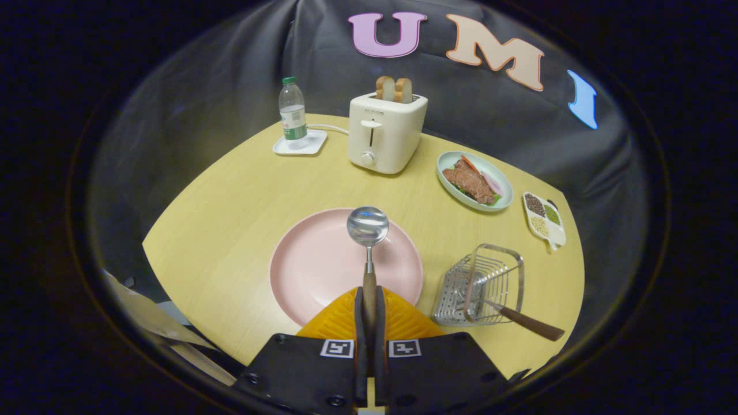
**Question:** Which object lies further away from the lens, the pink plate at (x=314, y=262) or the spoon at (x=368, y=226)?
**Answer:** The pink plate lies farther out.

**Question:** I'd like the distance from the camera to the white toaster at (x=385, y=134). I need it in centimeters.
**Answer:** 31.1 cm from the camera.

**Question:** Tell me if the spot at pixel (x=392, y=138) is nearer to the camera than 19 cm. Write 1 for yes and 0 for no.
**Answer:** 0

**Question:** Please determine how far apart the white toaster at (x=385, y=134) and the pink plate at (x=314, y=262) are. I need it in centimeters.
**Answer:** Estimated: 27.3 cm.

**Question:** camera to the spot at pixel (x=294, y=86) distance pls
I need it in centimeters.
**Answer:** 30.5 cm, roughly.

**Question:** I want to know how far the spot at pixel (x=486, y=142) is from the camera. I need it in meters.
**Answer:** Depth: 0.542 m.

